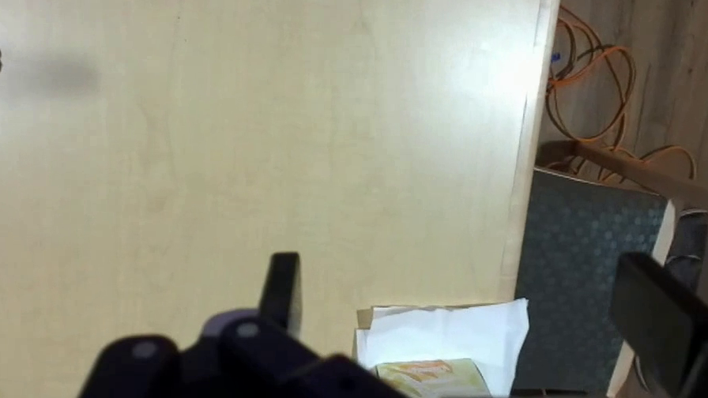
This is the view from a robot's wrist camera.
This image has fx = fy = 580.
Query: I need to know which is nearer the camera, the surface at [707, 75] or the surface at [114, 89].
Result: The surface at [114, 89]
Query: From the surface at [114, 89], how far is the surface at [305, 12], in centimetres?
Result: 19.1 centimeters
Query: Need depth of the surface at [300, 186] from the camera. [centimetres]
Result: 58.9 centimeters
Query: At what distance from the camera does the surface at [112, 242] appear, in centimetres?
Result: 57.9 centimeters
